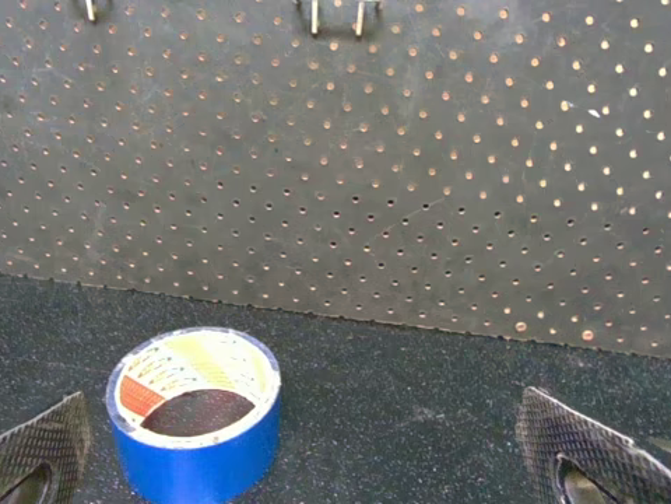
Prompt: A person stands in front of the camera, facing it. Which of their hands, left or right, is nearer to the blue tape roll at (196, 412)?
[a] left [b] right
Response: b

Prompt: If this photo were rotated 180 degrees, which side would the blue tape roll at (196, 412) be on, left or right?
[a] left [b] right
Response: b

